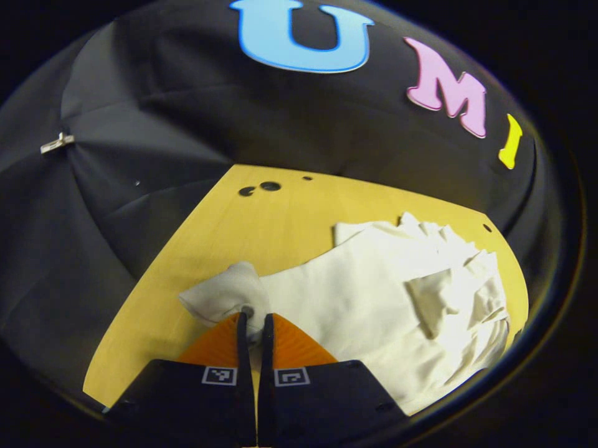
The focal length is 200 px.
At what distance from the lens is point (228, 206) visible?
0.41m

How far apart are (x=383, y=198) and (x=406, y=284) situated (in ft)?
1.18

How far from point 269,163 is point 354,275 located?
0.48 m

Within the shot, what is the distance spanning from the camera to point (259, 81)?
1.170 ft

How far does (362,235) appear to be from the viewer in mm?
374

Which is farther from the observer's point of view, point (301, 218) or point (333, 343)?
point (301, 218)

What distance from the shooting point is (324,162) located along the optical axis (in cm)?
59.8

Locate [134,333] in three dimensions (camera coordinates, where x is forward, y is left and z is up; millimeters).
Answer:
(142, 189, -155)

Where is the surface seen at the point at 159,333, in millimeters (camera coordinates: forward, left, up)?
(158, 156, -150)

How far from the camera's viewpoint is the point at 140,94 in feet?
0.96

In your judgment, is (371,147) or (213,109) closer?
(213,109)

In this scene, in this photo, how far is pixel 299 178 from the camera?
1.931ft

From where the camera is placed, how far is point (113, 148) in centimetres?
31.7

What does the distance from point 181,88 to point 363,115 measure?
1.574ft

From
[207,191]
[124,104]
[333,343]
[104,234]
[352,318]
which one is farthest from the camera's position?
[207,191]

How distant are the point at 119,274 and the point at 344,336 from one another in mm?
640

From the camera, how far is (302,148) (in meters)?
0.56

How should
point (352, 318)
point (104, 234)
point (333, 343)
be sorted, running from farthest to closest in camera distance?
point (104, 234) > point (352, 318) > point (333, 343)

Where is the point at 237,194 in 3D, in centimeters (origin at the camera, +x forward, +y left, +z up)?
(46.2, 14.8, 8.3)

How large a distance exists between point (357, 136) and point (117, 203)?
724 mm

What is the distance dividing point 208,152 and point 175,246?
396mm

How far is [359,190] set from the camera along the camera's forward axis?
0.59m
